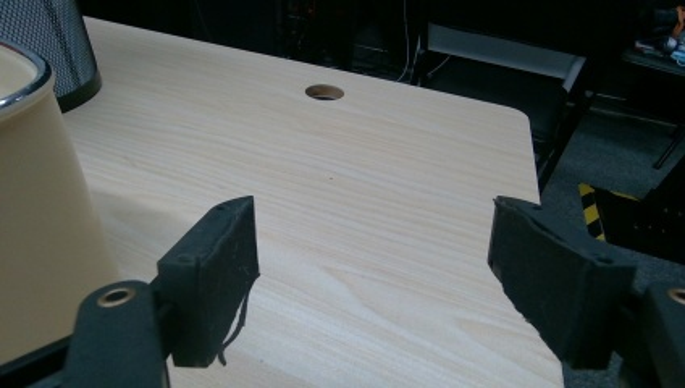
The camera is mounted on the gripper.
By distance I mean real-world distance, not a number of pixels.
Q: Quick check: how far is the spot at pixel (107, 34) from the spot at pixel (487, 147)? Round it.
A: Around 59 centimetres.
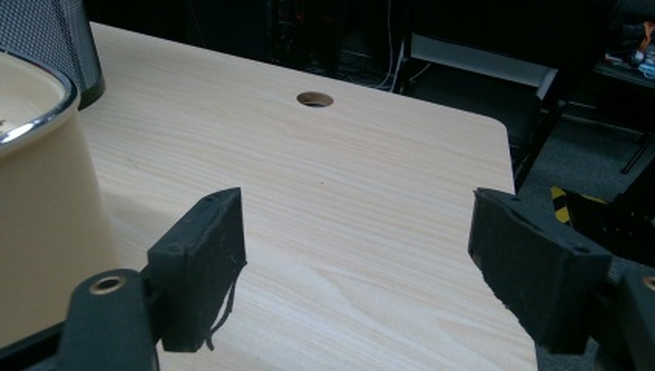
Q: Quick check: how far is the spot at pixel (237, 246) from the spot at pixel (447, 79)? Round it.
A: Around 123 centimetres.
